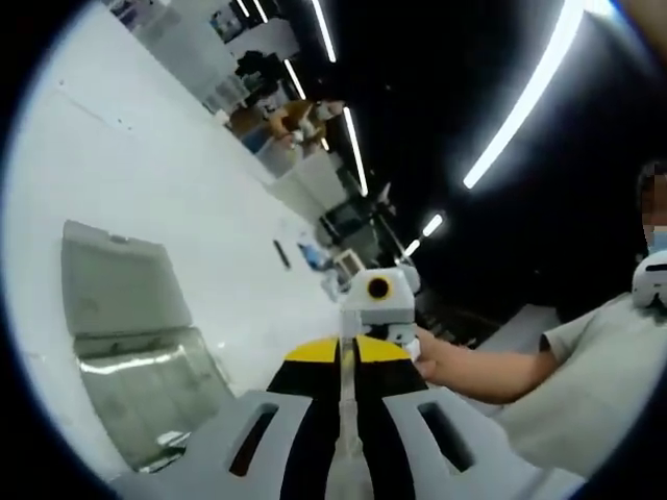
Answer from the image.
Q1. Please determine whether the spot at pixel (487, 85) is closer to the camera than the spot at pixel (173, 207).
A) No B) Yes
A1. A

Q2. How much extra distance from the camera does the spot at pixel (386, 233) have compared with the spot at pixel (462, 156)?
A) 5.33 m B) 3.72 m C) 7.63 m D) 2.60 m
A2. D

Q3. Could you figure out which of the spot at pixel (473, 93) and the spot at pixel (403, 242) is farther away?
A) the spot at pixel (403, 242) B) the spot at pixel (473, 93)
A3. A

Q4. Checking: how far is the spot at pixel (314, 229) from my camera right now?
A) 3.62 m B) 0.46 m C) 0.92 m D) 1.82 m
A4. D

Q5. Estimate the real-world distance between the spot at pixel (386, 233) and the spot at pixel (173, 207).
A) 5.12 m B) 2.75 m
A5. A

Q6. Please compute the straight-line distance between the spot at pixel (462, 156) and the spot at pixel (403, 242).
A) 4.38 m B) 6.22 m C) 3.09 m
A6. C

